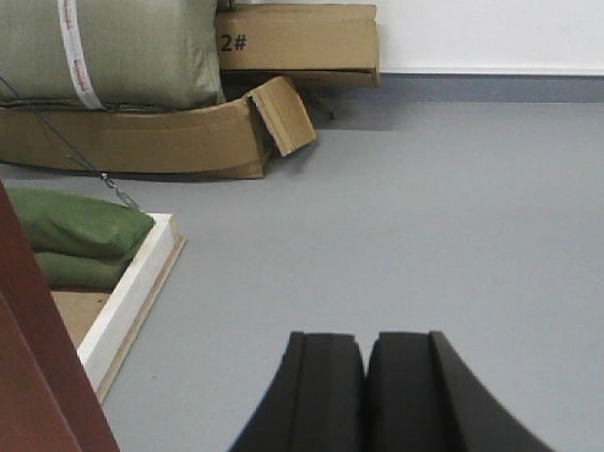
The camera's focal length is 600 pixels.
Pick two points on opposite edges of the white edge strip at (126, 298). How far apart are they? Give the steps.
Real size ≈ 7.4 cm
Opposite edges: (112, 291), (141, 306)
Apparent size = √((141 - 112)² + (306 - 291)²) = 33 px
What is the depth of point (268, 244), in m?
1.605
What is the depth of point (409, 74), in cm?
222.0
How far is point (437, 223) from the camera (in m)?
1.662
